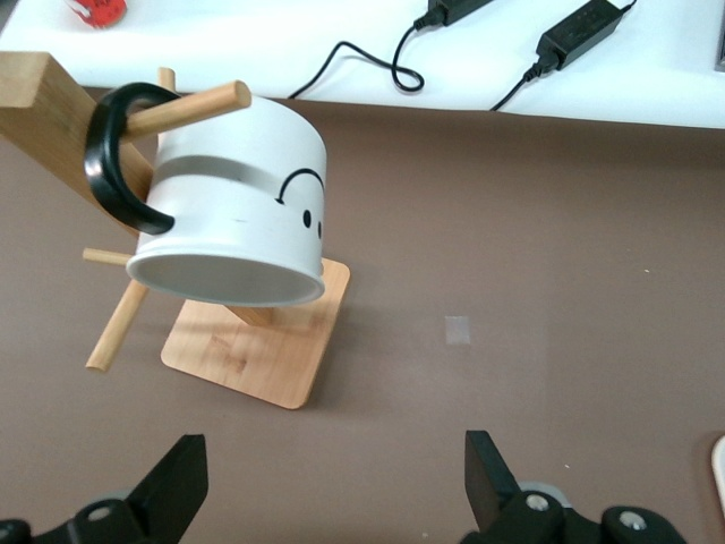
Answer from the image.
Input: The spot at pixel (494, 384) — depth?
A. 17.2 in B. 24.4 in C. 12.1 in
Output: A. 17.2 in
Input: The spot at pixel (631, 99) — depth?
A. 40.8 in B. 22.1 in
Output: B. 22.1 in
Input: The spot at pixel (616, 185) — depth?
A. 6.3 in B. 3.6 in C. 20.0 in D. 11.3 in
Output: C. 20.0 in
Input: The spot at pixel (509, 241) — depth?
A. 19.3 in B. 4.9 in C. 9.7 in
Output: A. 19.3 in
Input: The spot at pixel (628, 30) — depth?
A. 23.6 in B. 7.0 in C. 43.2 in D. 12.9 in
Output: A. 23.6 in
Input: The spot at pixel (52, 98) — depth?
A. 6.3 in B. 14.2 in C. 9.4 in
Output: A. 6.3 in
